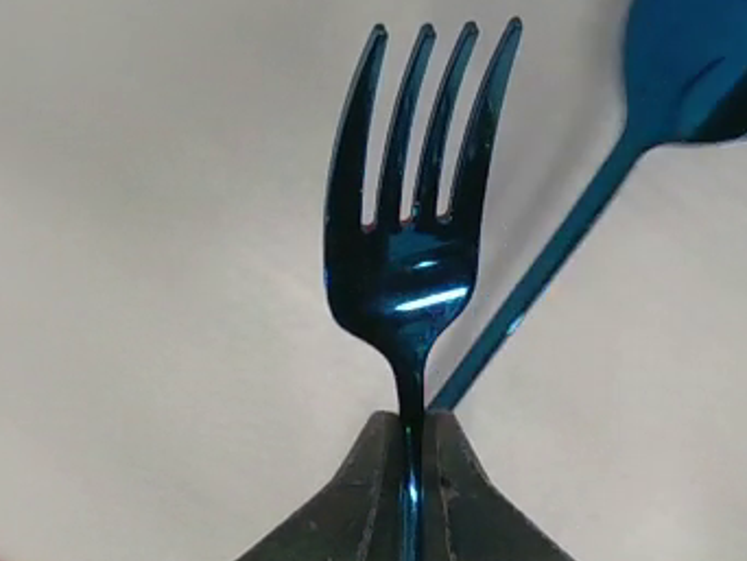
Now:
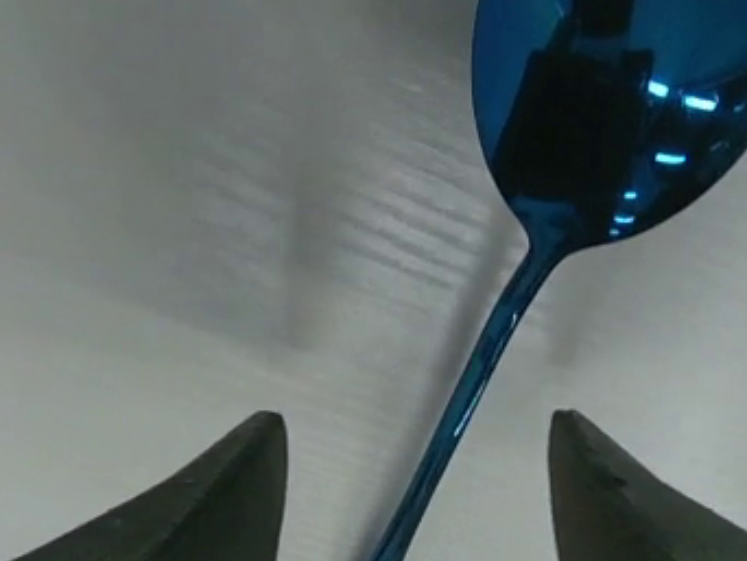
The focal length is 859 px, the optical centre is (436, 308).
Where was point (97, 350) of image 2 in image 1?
[187, 187]
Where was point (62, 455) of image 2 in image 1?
[109, 296]
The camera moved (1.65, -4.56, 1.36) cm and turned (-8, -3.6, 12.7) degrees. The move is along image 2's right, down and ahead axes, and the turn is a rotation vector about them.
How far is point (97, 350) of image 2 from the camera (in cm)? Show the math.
In image 1: (187, 187)
Lens distortion: small
With the camera's turn undone = (187, 187) rotated by (8, 3.6, -12.7) degrees = (205, 119)
Disparity in y = 119 - 350 = -231 px
Pixels from centre = 119 - 308 = -189 px
Depth = (focal length · move down - pixels from centre · move ahead) / disparity = (859 · (-4.56) - (-189) · 1.36) / (-231) = (-3917.04 - (-257.04)) / (-231) = -3660 / (-231) = 15.8 cm
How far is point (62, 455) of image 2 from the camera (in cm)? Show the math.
In image 1: (109, 296)
Lens distortion: small
With the camera's turn undone = (109, 296) rotated by (8, 3.6, -12.7) degrees = (159, 243)
Disparity in y = 243 - 455 = -212 px
Pixels from centre = 243 - 308 = -65 px
Depth = (focal length · move down - pixels from centre · move ahead) / disparity = (859 · (-4.56) - (-65) · 1.36) / (-212) = (-3917.04 - (-88.4)) / (-212) = -3828.64 / (-212) = 18.1 cm
